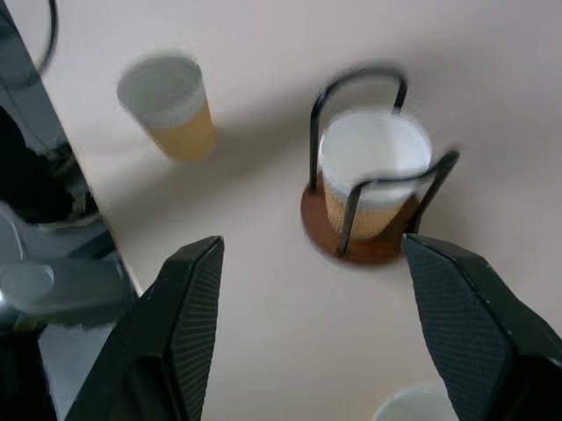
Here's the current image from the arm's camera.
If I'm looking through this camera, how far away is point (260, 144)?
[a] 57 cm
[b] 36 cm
[b] 36 cm
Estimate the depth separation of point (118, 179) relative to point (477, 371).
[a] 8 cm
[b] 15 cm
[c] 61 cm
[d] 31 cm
[d] 31 cm
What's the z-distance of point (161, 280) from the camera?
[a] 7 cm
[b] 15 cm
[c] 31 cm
[a] 7 cm
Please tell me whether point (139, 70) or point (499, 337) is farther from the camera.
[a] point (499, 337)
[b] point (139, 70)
[b] point (139, 70)
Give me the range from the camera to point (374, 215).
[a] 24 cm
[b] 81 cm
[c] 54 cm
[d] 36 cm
[a] 24 cm
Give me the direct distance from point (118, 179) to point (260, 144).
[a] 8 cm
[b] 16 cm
[b] 16 cm
